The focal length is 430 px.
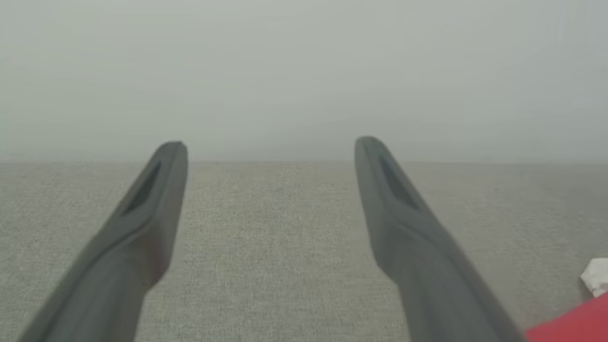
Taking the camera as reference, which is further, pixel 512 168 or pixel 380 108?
pixel 380 108

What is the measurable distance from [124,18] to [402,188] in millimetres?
515

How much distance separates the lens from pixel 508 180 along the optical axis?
0.46m

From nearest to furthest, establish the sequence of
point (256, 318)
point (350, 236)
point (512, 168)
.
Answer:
point (256, 318)
point (350, 236)
point (512, 168)

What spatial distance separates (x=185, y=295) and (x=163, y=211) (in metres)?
0.22

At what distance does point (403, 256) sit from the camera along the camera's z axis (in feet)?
0.26

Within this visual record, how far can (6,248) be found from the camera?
0.31 meters

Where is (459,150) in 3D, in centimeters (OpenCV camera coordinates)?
(24.4, -3.3, 68.1)

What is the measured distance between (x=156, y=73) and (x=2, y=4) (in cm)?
19.4

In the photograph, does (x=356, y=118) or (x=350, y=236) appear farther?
(x=356, y=118)

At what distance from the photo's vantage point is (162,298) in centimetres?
28.4

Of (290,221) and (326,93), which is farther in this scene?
(326,93)

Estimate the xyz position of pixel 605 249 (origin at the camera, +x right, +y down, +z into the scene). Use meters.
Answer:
(0.250, 0.065, 0.363)

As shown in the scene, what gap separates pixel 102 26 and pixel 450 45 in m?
0.46

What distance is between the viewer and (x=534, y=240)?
0.36m

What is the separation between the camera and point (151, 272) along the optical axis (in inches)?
3.17

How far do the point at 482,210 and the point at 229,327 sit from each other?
0.828 feet

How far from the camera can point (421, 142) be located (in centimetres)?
66.2

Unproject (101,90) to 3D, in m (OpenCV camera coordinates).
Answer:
(-0.267, -0.105, 0.546)

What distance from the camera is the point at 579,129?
0.70 metres

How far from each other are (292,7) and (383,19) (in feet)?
0.40

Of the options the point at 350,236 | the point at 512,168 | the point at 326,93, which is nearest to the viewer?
the point at 350,236

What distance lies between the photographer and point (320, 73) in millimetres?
577
